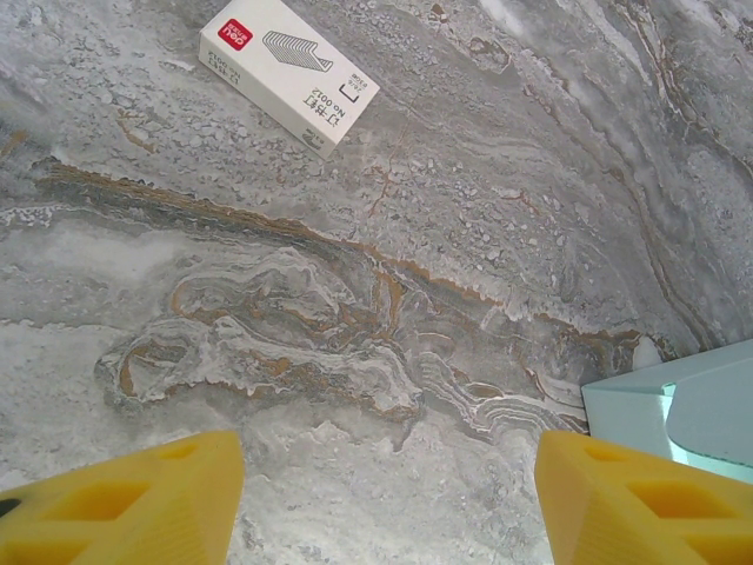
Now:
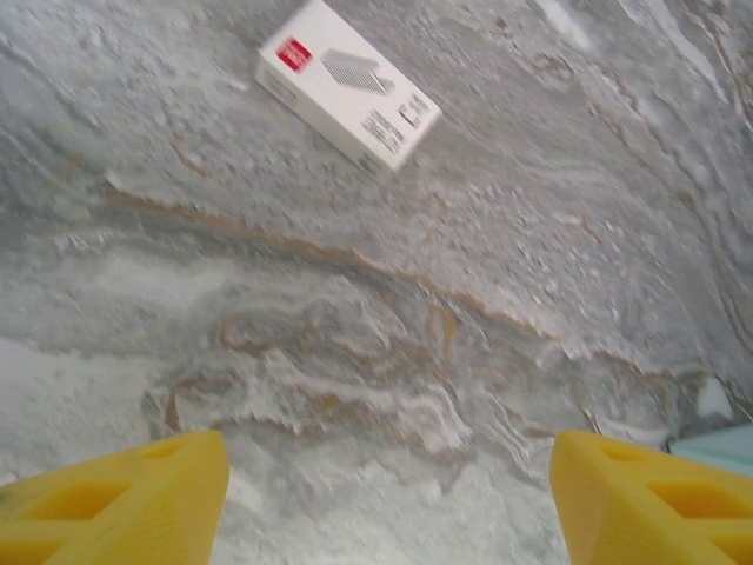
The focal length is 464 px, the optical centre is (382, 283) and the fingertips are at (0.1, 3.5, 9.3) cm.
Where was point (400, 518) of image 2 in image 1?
[354, 474]
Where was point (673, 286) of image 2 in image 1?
[607, 254]
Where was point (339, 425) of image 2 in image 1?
[292, 387]
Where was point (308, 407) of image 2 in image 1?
[261, 371]
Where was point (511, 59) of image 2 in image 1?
[448, 43]
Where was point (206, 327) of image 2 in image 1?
[157, 297]
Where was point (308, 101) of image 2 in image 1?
[251, 79]
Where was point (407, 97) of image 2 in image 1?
[347, 76]
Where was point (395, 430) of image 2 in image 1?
[347, 391]
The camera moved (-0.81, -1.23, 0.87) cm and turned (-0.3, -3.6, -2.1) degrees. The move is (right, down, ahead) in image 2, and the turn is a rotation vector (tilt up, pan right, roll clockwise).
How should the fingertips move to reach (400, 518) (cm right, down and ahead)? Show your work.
Match in image 1: (354, 474)
Lens distortion: small
Without the rotation = (354, 474) rotated by (0.3, 3.6, 2.1) degrees = (376, 470)
Parallax in y = 470 - 518 = -48 px
Pixels from centre = 470 - 283 = 187 px
Depth = (focal length * move down - pixels from centre * move ahead) / parallax = (464 * (-1.23) - 187 * 0.87) / (-48) = (-570.72 - 162.69) / (-48) = -733.41 / (-48) = 15.3 cm
Right of the camera = (x - centre x) * depth / focal length = (400 - 382) * 15.3 / 464 = 0.6 cm
Down from the camera = (y - centre y) * depth / focal length = (518 - 283) * 15.3 / 464 = 7.7 cm
From the fingertips = (right, down, depth) - fingertips = (0.6, 7.7, 15.3) - (0.1, 3.5, 9.3) = (0.5, 4.2, 6.0) cm
Between the fingers? no
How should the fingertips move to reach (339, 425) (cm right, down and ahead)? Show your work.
Match in image 1: (292, 387)
Lens distortion: small
Without the rotation = (292, 387) rotated by (0.3, 3.6, 2.1) degrees = (318, 381)
Parallax in y = 381 - 425 = -44 px
Pixels from centre = 381 - 283 = 98 px
Depth = (focal length * move down - pixels from centre * move ahead) / parallax = (464 * (-1.23) - 98 * 0.87) / (-44) = (-570.72 - 85.26) / (-44) = -655.98 / (-44) = 14.9 cm
Right of the camera = (x - centre x) * depth / focal length = (339 - 382) * 14.9 / 464 = -1.4 cm
Down from the camera = (y - centre y) * depth / focal length = (425 - 283) * 14.9 / 464 = 4.6 cm
From the fingertips = (right, down, depth) - fingertips = (-1.4, 4.6, 14.9) - (0.1, 3.5, 9.3) = (-1.5, 1.1, 5.6) cm
Between the fingers? no
